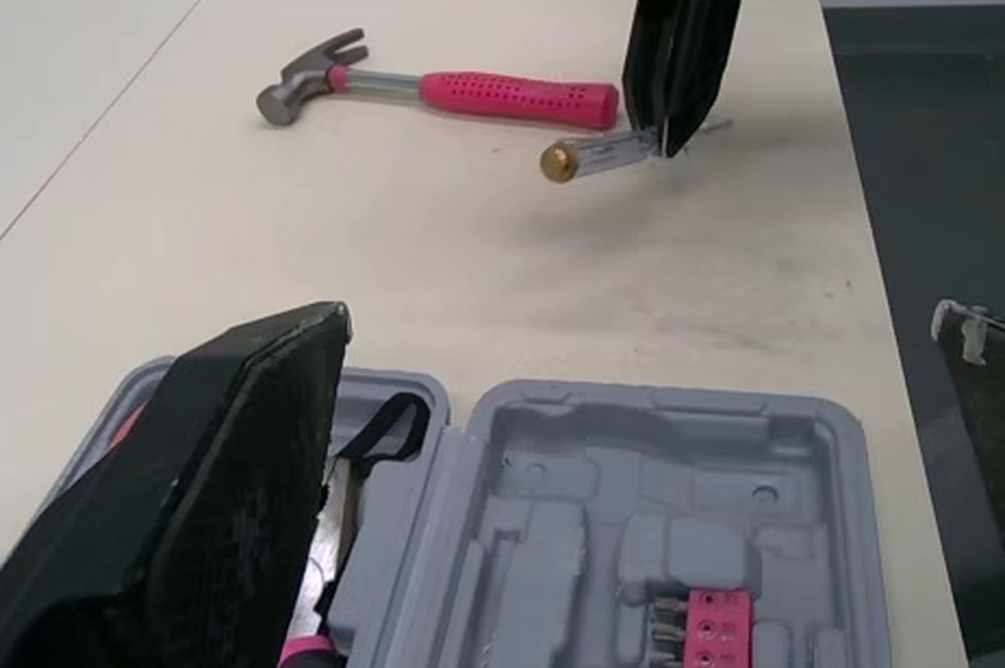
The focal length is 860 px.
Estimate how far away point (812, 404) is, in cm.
25.4
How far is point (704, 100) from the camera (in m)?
0.325
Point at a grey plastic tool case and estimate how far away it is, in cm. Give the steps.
Position in the image: (517, 547)
Edges: (348, 567), (878, 567)
Size in pixels = 878 - 348 = 530 px
True size ≈ 14.4 cm
Depth = focal length × true size / size in pixels = 860 × 14.4 / 530 = 23.4 cm
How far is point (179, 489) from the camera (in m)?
0.060
